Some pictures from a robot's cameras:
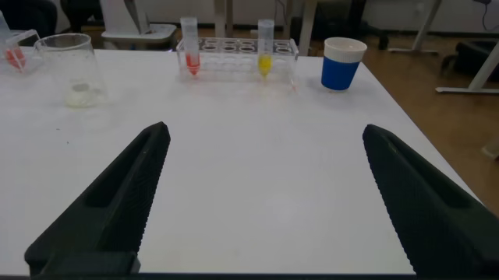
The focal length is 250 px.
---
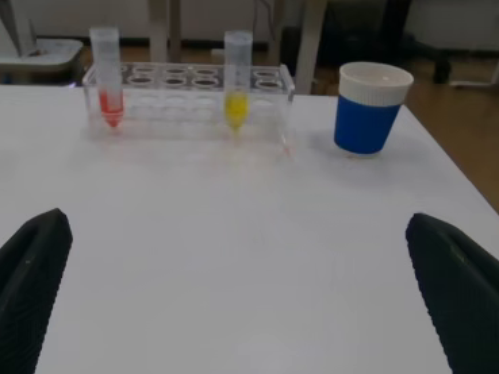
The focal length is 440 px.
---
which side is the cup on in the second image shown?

Right

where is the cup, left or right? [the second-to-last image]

Right

